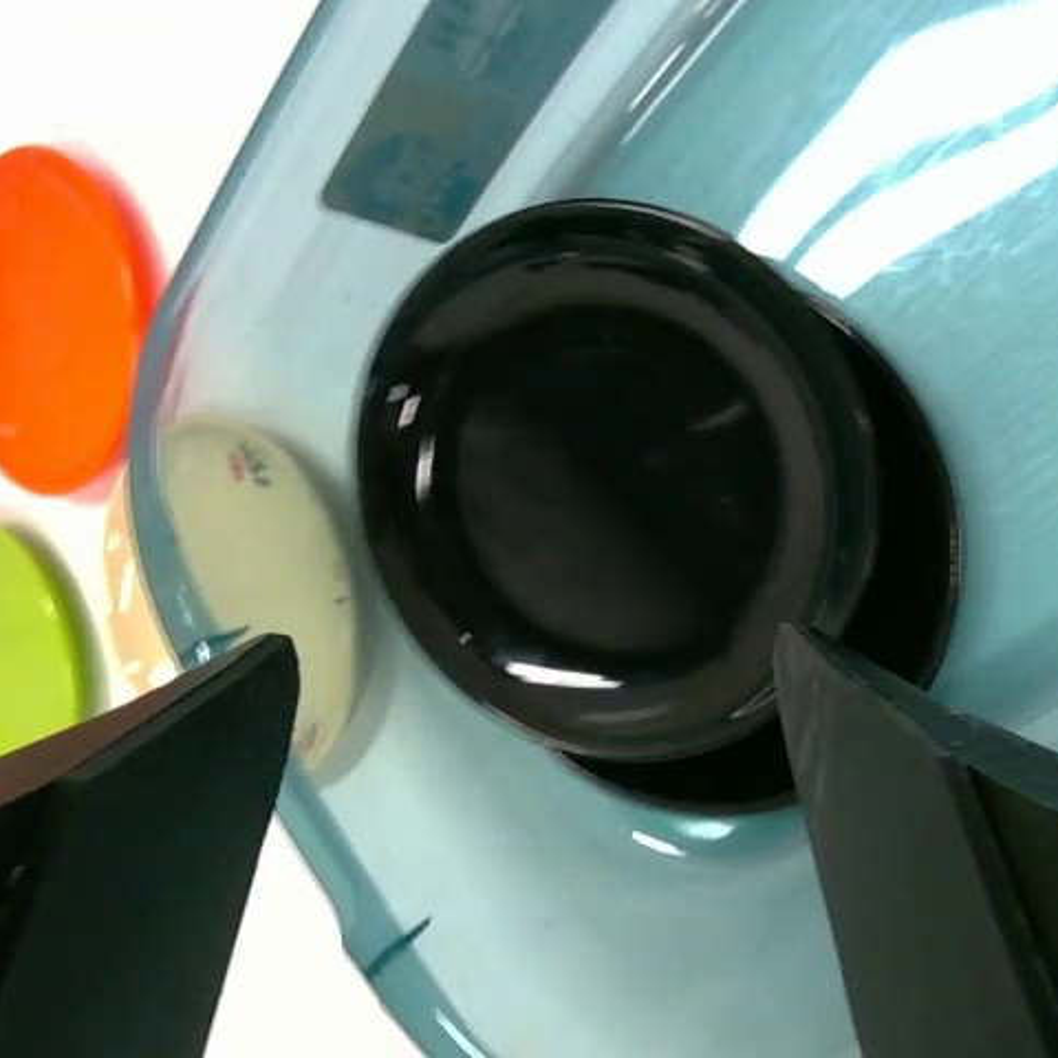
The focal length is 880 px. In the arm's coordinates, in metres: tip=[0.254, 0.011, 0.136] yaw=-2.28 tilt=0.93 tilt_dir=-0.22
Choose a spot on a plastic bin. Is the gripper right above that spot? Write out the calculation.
Plastic bin: pixel (1003, 199)
Going straight down, the gripper lands at: (705, 591)
Offset right in the picture: about 0.059 m
Offset up in the picture: about 0.092 m
Picture right, in the arm's axes = (cos(yaw), sin(yaw)) = (cos(-2.28), sin(-2.28)) = (-0.651, -0.759)
Picture up, in the arm's axes = (-sin(yaw), cos(yaw)) = (0.759, -0.651)
Move = offset right * picture right + offset up * picture up = 0.059 * (-0.651, -0.759) + 0.092 * (0.759, -0.651) = (0.031, -0.105) m
Target = tip + move = (0.254, 0.011) + (0.031, -0.105) = (0.285, -0.094) m
Length of the move = sqrt(0.031^2 + (-0.105)^2) = 0.109 m
Lined up (within 0.02 m)? 0.109 >= 0.02, so no
